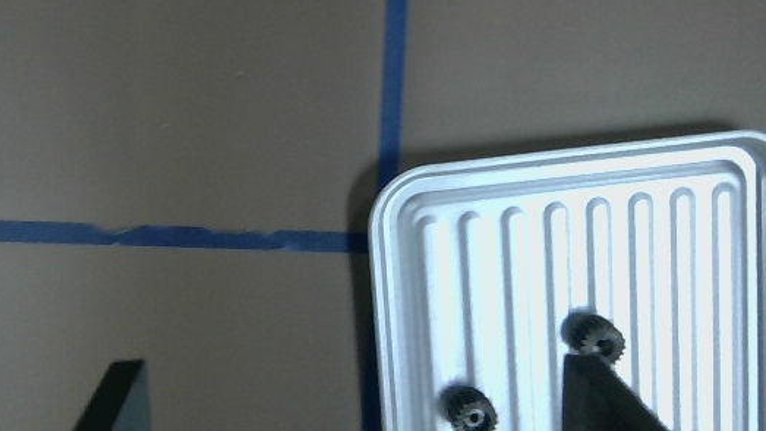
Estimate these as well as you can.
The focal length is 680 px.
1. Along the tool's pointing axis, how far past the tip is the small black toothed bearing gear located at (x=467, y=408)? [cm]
Approximately 15.1cm.
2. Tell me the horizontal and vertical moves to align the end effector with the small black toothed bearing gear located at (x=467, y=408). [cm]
6.5cm right, 8.9cm down.
